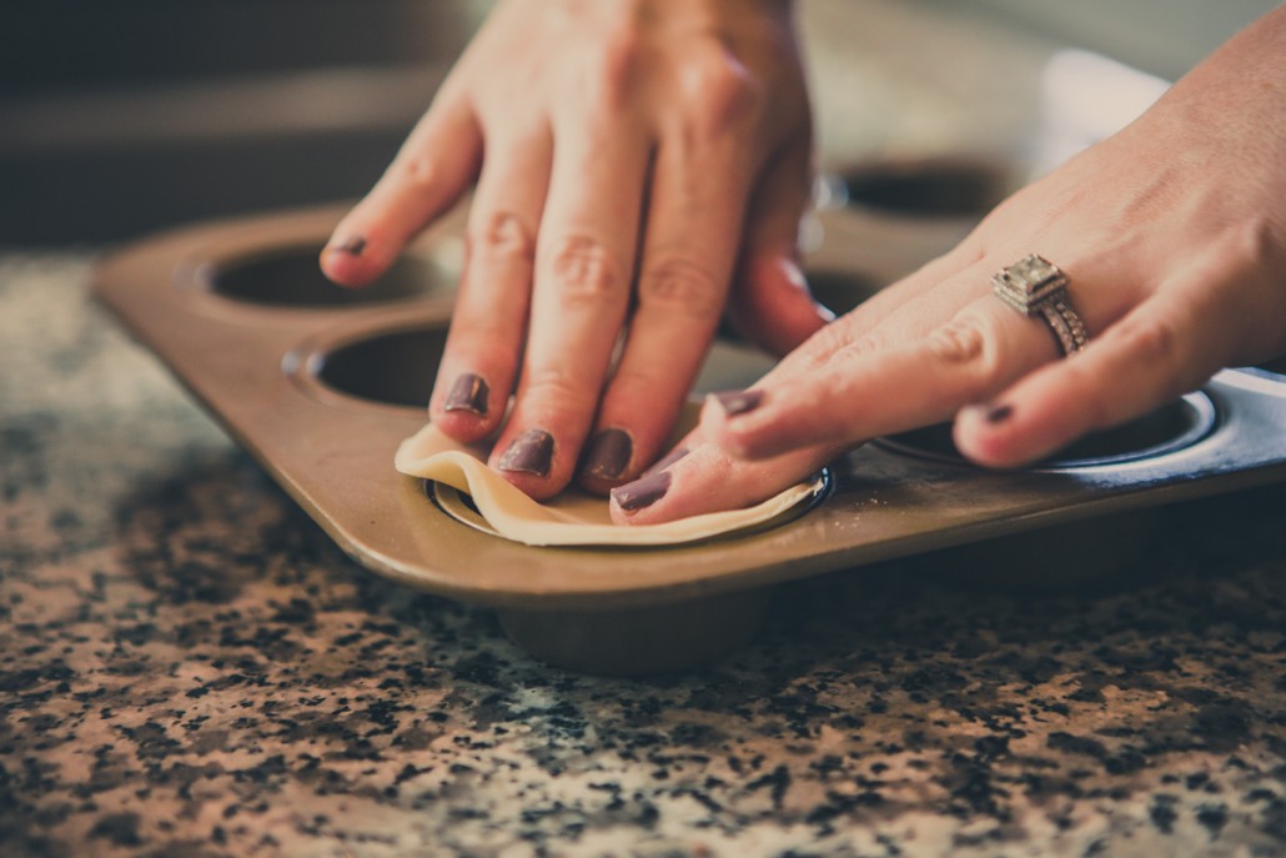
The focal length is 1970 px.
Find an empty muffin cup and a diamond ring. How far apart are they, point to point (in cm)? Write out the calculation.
Empty muffin cup: at (1095, 443), depth ~ 43.0 cm
Diamond ring: at (1041, 299), depth ~ 36.7 cm
Gap across the image ~ 3.7 cm
Depth gap = 43.0 - 36.7 = 6.3 cm
Total distance = sqrt(gap across the image**2 + depth gap**2) = sqrt(3.7**2 + 6.3**2) = 7.3 cm
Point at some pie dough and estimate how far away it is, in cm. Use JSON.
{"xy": [567, 508], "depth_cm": 39.5}
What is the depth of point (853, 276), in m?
0.523
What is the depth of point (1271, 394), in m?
0.415
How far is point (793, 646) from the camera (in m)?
0.386
